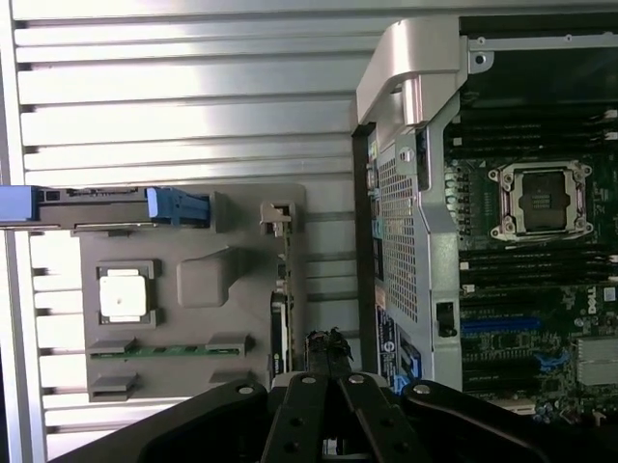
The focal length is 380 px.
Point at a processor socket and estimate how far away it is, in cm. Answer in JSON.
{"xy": [542, 193], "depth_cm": 36.1}
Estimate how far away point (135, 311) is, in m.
0.354
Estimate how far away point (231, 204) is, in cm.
37.1
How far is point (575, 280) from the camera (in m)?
0.359
